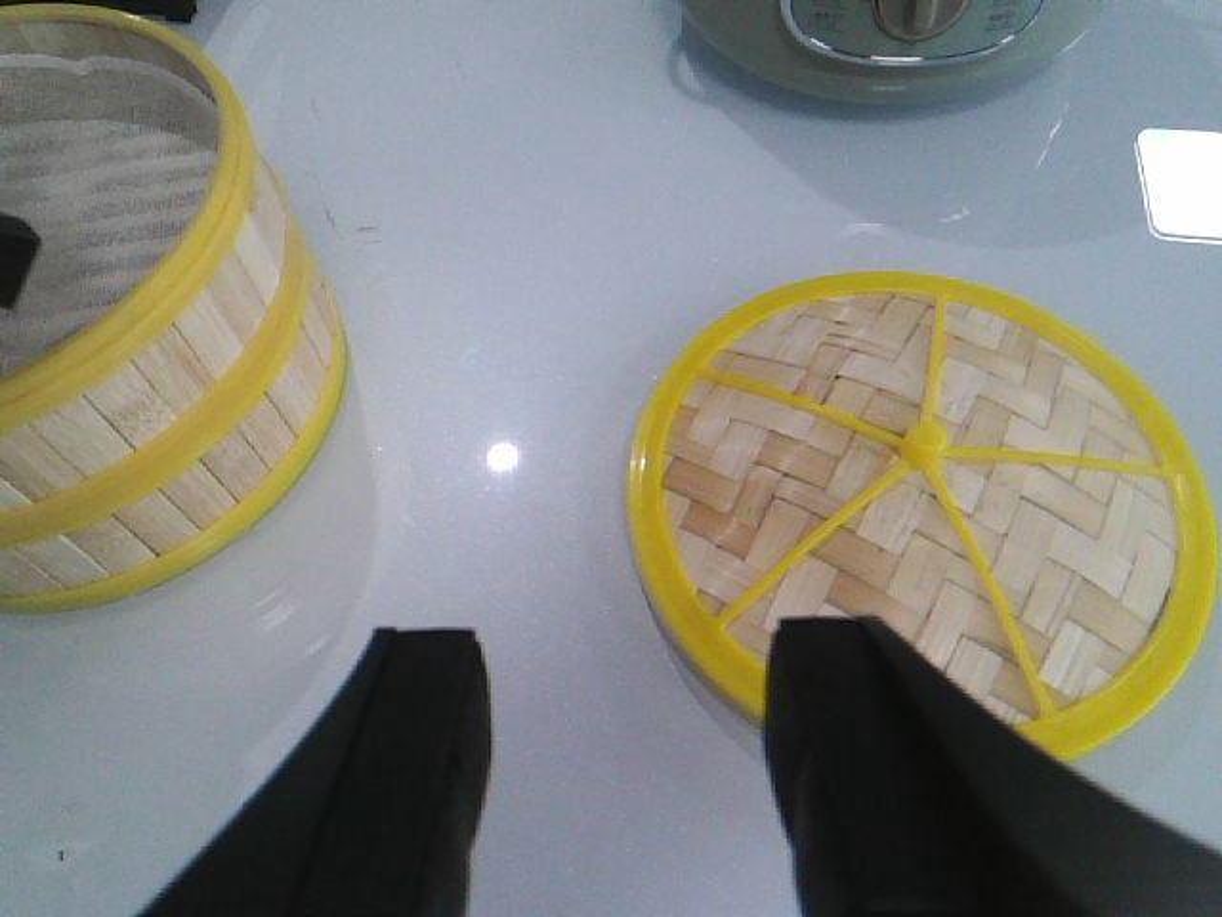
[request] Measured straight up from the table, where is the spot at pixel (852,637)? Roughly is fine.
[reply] 25 centimeters
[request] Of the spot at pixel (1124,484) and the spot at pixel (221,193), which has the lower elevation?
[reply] The spot at pixel (1124,484)
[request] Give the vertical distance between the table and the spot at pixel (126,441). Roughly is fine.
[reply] 8 centimeters
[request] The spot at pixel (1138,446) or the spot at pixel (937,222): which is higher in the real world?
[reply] The spot at pixel (1138,446)
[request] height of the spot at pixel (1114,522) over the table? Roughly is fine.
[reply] 3 centimeters
